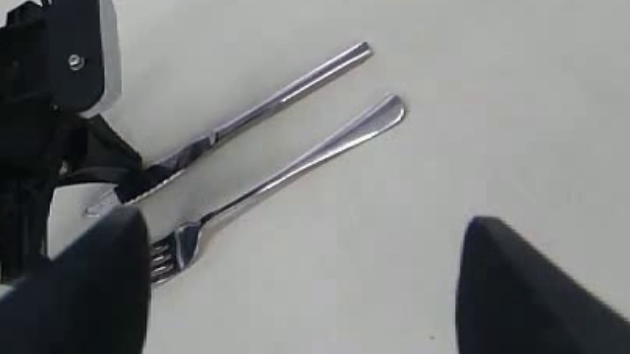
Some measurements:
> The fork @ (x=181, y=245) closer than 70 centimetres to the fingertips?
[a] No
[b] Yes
b
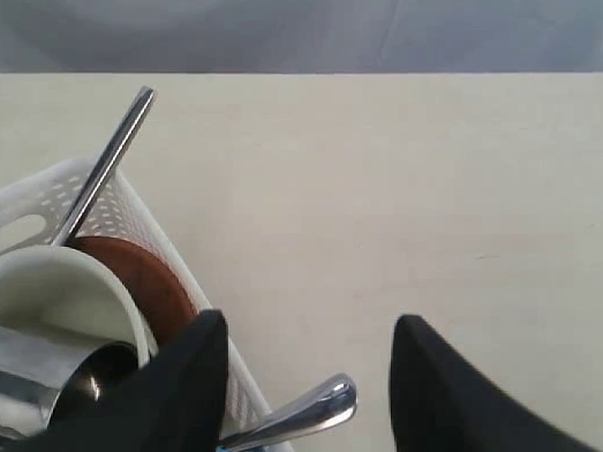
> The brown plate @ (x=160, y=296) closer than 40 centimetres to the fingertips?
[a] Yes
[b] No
a
